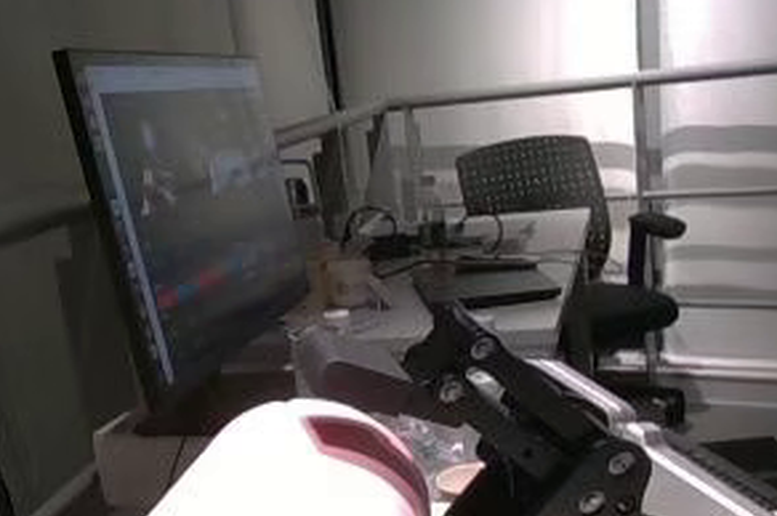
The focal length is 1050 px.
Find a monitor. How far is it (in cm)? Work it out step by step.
Pixel: (171, 129)
Endpoints: (153, 56), (231, 352)
Size in the image = √((231 - 153)² + (352 - 56)²) = 306 px
True size ≈ 36.1 cm
Distance = focal length · true size / size in the image = 1050 · 36.1 / 306 = 123.9 cm
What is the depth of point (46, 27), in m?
1.71
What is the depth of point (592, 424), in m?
0.22
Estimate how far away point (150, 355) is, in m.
1.06
